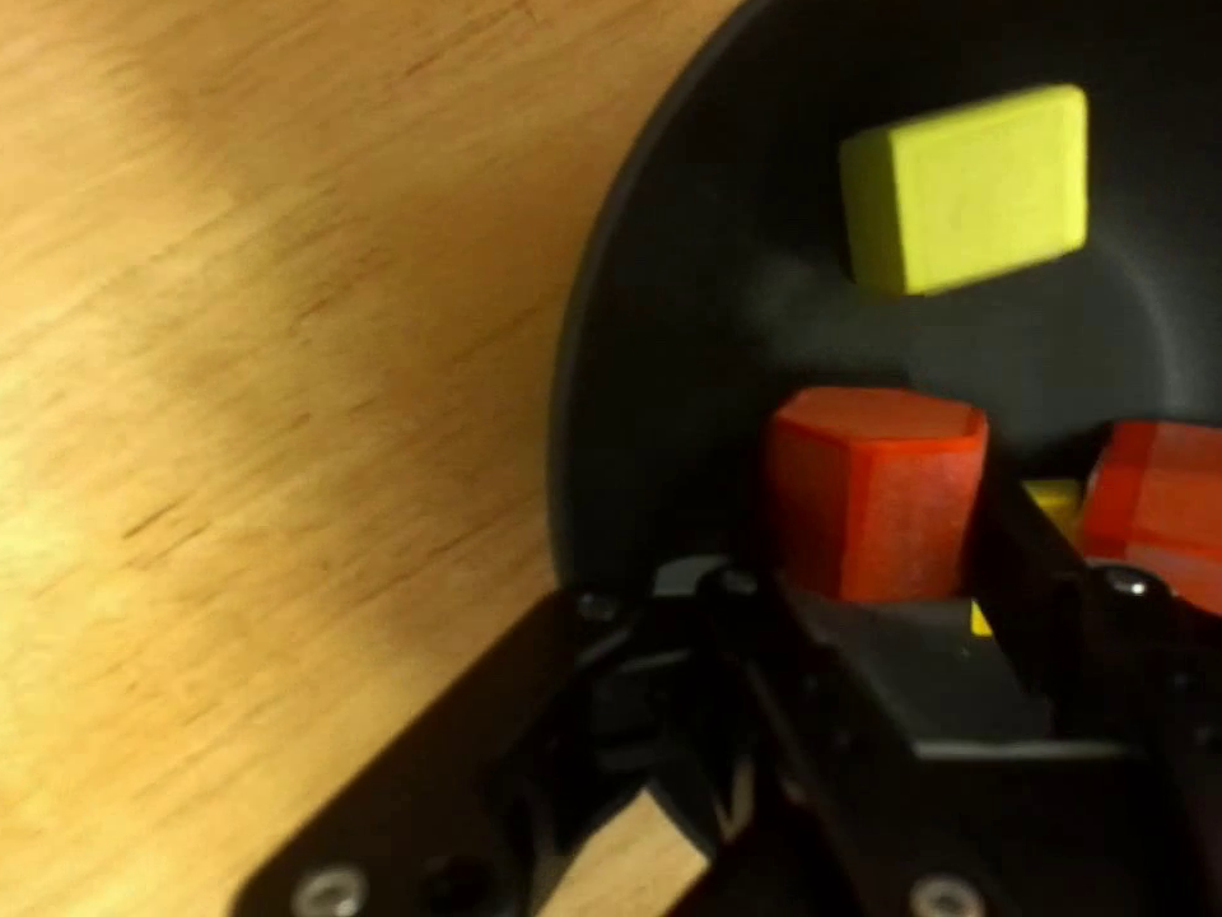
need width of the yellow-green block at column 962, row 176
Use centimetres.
2.8 centimetres.
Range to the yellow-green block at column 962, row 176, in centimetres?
15.1 centimetres.
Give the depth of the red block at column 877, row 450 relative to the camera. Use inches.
5.7 inches.
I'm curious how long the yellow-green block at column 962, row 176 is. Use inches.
1.6 inches.
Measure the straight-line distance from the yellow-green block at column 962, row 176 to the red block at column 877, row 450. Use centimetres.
4.7 centimetres.
